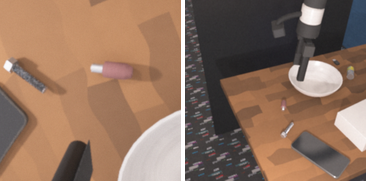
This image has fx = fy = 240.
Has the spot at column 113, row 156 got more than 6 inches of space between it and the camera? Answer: yes
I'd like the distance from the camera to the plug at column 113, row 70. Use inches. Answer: approx. 9.3 inches
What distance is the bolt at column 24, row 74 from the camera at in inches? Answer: approx. 10.5 inches
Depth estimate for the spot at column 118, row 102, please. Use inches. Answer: approx. 10.1 inches
